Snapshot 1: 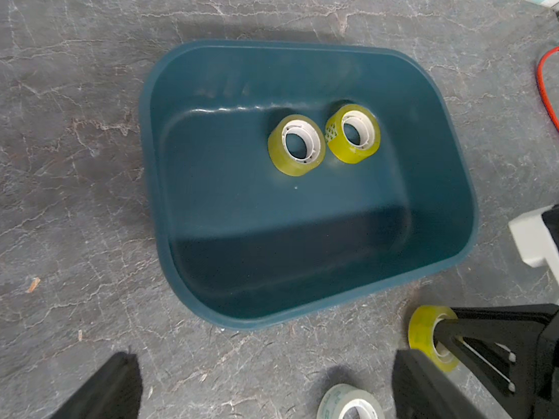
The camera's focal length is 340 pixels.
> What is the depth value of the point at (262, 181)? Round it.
That's 27 centimeters.
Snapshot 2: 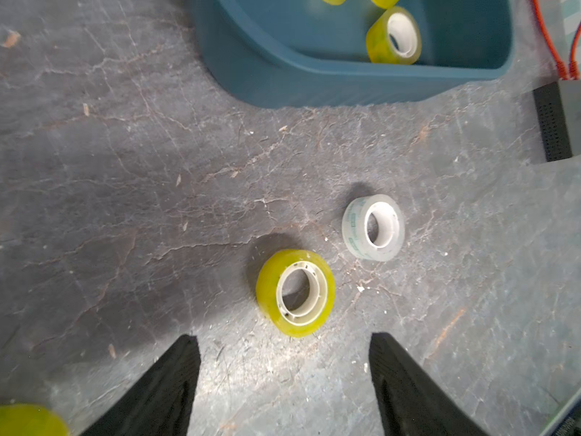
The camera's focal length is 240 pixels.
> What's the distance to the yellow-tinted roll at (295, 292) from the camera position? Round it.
It's about 17 centimeters away.
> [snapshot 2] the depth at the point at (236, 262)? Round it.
That's 15 centimeters.
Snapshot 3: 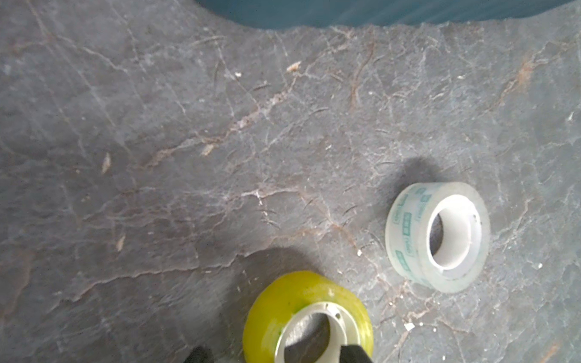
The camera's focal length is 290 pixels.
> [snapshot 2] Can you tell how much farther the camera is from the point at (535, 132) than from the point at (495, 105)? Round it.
The point at (535, 132) sits 5 centimeters further back.
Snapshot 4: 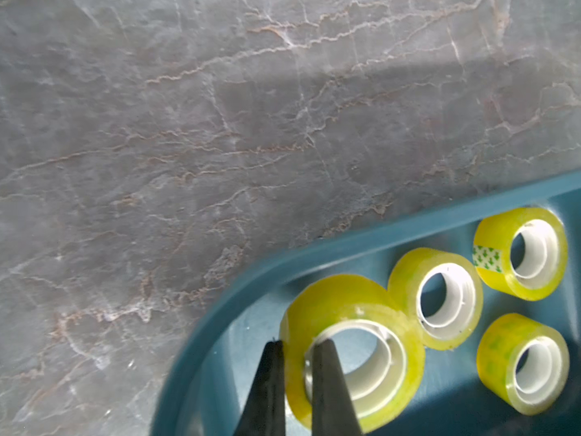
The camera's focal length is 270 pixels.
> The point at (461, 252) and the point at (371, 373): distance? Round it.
It's about 9 centimeters.
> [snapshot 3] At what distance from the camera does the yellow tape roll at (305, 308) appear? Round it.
Approximately 10 centimeters.
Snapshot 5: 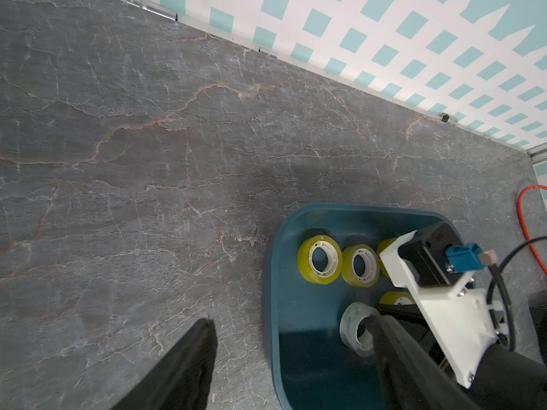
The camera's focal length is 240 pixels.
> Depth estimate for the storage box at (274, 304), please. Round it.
Around 18 centimeters.
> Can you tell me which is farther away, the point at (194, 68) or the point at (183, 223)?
The point at (194, 68) is the more distant one.
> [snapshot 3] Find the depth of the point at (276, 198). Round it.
I'd say 12 centimeters.
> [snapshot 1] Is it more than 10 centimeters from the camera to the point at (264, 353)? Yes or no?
Yes.
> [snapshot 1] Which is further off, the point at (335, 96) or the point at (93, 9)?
The more distant is the point at (335, 96).
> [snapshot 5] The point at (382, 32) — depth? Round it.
I'd say 32 centimeters.
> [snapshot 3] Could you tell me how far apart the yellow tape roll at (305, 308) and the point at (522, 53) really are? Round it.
Estimated: 19 centimeters.
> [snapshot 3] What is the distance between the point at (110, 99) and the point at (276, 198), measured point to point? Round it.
Just about 7 centimeters.
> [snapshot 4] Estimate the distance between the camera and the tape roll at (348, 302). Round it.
It's roughly 10 centimeters from the lens.
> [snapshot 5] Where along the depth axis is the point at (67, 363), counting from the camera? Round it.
That's 19 centimeters.
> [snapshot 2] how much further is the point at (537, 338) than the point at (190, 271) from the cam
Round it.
Just about 18 centimeters.
